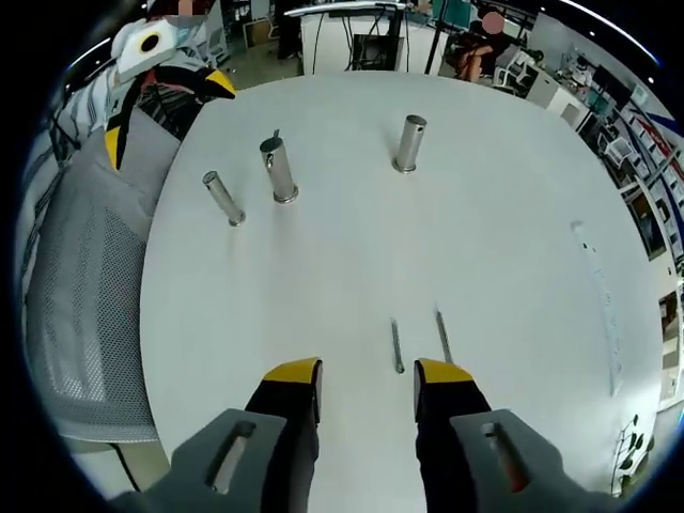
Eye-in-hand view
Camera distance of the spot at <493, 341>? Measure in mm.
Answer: Its depth is about 161 mm.
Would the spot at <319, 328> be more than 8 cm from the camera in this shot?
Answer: Yes.
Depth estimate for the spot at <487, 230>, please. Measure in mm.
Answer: The depth is 205 mm.
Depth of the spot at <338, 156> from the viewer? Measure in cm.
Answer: The spot at <338, 156> sits about 23.4 cm away.
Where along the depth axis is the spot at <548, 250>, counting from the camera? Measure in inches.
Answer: Looks like 7.9 in.
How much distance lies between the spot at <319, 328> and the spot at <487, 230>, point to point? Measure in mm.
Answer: 188 mm
